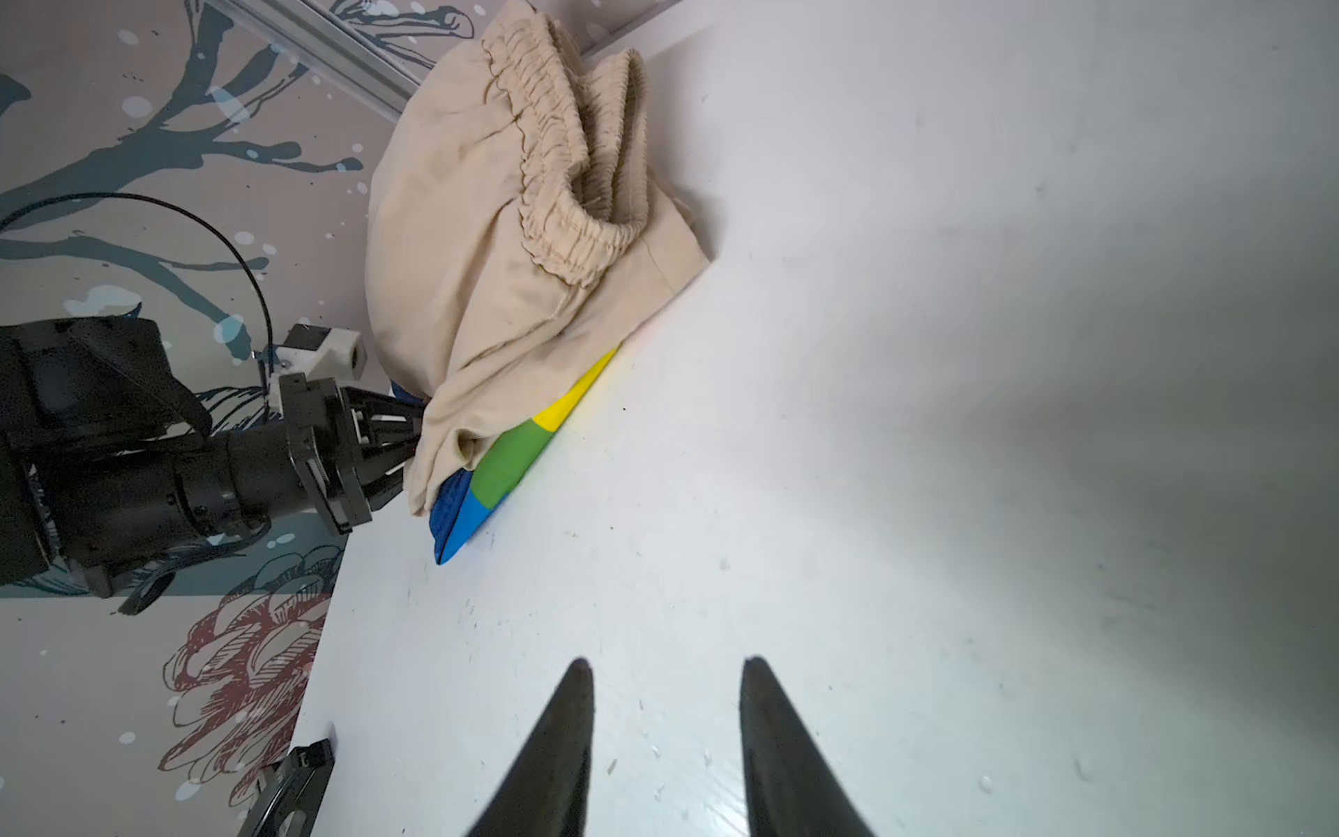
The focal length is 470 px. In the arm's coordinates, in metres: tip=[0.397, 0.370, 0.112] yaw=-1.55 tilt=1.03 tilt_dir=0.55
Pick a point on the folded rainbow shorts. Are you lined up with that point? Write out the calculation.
Folded rainbow shorts: pixel (507, 458)
Where the gripper would land if lowered straight down: (842, 645)
Error right in the image ≈ -0.196 m
Error up in the image ≈ 0.096 m
Image right, in the arm's axes = (cos(yaw), sin(yaw)) = (cos(-1.55), sin(-1.55)) = (0.021, -1.000)
Image up, in the arm's axes = (-sin(yaw), cos(yaw)) = (1.000, 0.021)
Move = error right × image right + error up × image up = -0.196 × (0.021, -1.000) + 0.096 × (1.000, 0.021) = (0.092, 0.198) m
Target = tip + move = (0.397, 0.370) + (0.092, 0.198) = (0.489, 0.568) m
Length of the move = √(0.092² + 0.198²) = 0.218 m
Lined up (within 0.02 m)? 0.218 ≥ 0.02, so no
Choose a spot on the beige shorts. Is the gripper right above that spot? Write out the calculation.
Beige shorts: pixel (472, 252)
Where the gripper would land if lowered straight down: (842, 645)
Error right in the image ≈ -0.162 m
Error up in the image ≈ 0.195 m
Image right, in the arm's axes = (cos(yaw), sin(yaw)) = (cos(-1.55), sin(-1.55)) = (0.021, -1.000)
Image up, in the arm's axes = (-sin(yaw), cos(yaw)) = (1.000, 0.021)
Move = error right × image right + error up × image up = -0.162 × (0.021, -1.000) + 0.195 × (1.000, 0.021) = (0.192, 0.166) m
Target = tip + move = (0.397, 0.370) + (0.192, 0.166) = (0.589, 0.536) m
Length of the move = √(0.192² + 0.166²) = 0.254 m
Lined up (within 0.02 m)? 0.254 ≥ 0.02, so no
